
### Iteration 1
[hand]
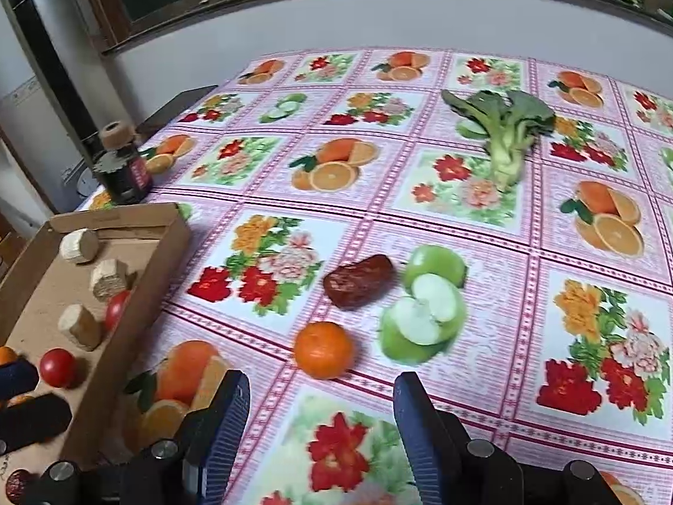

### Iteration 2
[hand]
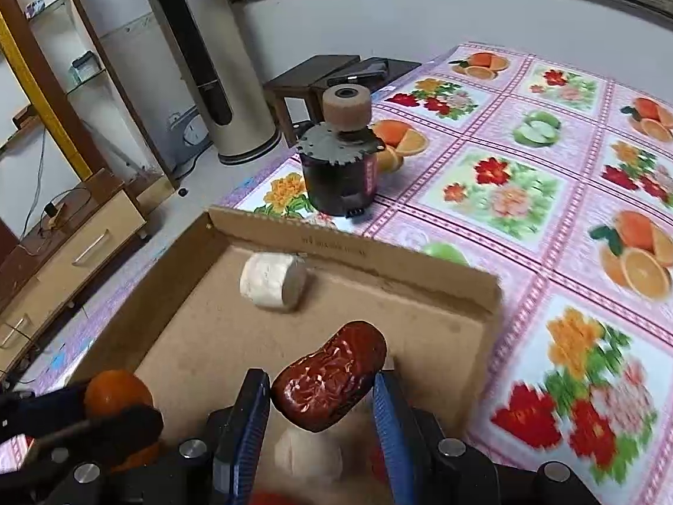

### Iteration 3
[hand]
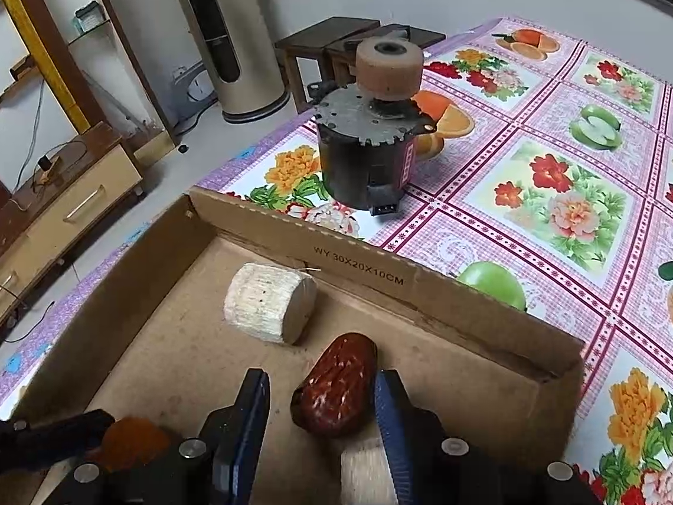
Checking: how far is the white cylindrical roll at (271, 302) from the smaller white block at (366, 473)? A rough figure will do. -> about 0.08 metres
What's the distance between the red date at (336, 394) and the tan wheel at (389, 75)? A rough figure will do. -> about 0.14 metres
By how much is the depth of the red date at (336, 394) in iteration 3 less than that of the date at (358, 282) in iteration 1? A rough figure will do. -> 0.08 metres
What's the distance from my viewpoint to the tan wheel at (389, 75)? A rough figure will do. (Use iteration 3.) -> about 0.15 metres
